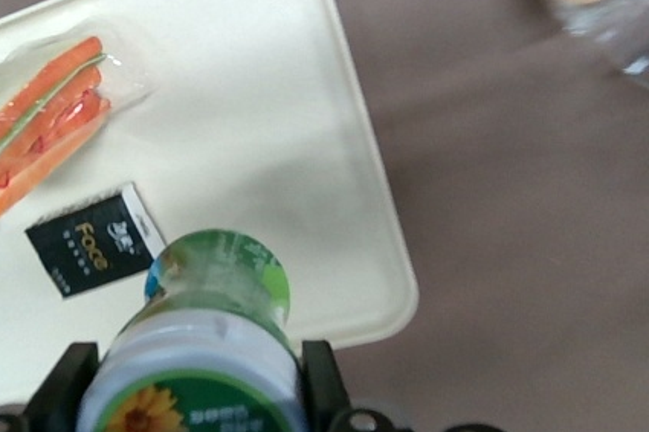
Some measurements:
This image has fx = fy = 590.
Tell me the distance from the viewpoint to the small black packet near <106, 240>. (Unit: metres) 0.363 metres
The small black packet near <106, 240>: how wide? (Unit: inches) 2.1 inches
